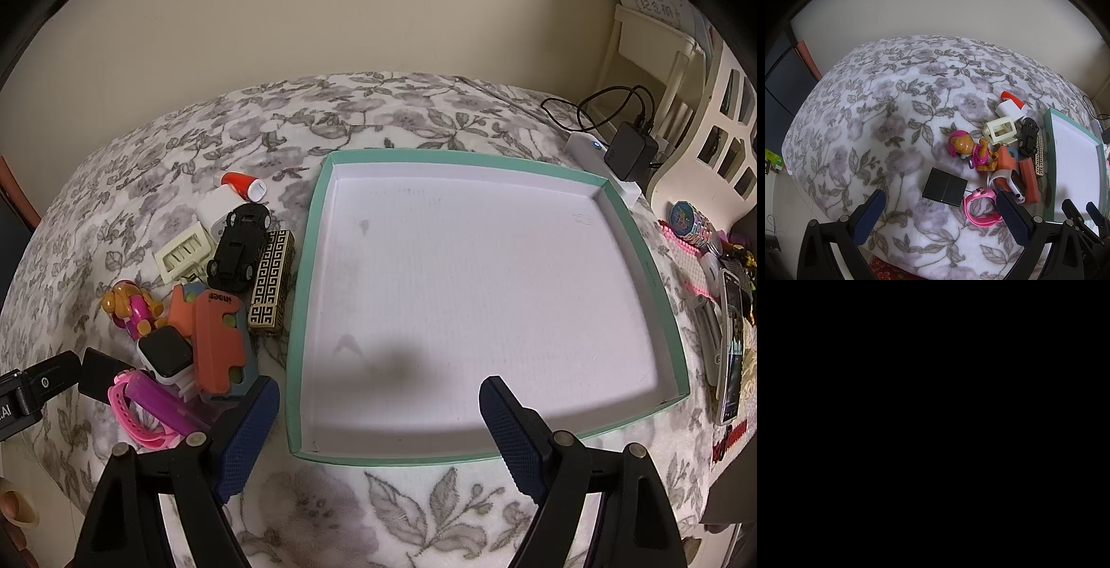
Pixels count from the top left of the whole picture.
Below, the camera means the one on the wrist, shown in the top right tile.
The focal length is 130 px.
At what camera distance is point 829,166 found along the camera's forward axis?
0.680 feet

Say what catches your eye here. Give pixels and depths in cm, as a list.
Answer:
- black square (944, 186): 16.3 cm
- floral blanket (894, 107): 24.8 cm
- pink watch (980, 206): 17.6 cm

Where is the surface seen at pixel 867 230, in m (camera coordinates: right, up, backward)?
(-0.049, -0.053, -0.068)

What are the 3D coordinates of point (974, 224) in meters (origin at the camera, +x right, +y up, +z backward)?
(0.046, -0.098, -0.154)

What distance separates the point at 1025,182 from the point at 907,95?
0.891 feet

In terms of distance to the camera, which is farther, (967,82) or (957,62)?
(957,62)

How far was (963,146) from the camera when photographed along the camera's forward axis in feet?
0.571

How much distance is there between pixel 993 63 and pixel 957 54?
11.2cm

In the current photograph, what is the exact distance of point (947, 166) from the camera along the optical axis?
0.201 m

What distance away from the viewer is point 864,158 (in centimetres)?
21.1

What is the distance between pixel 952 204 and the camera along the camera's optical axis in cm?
15.6

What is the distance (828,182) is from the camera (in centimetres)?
19.5

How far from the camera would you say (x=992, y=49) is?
334mm

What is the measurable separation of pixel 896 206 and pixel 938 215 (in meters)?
0.064

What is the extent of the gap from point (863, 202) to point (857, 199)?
14 mm

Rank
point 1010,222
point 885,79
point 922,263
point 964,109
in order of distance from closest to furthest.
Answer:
point 1010,222
point 922,263
point 964,109
point 885,79

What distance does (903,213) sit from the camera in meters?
0.176

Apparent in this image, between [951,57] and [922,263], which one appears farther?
[951,57]
